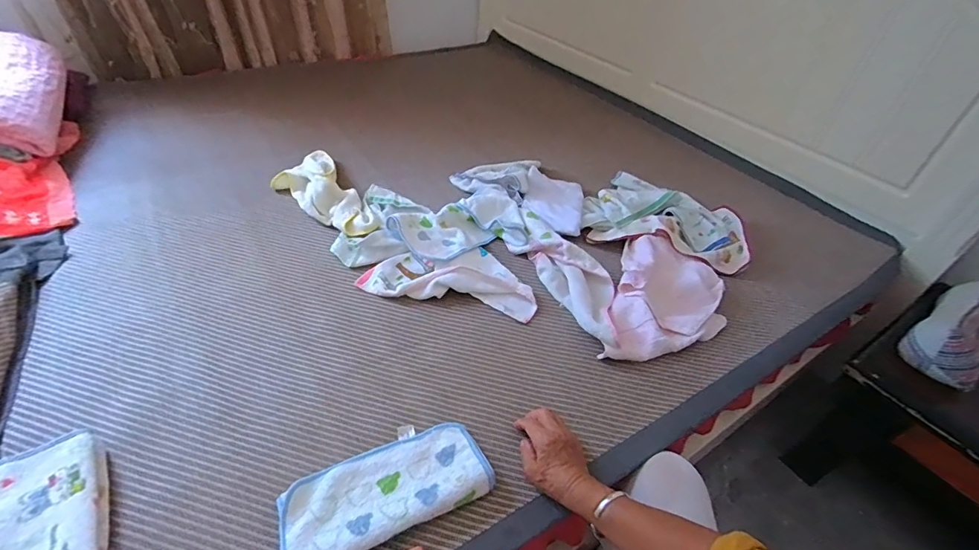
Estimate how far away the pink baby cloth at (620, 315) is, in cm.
87.9
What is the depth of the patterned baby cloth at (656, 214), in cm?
104.8
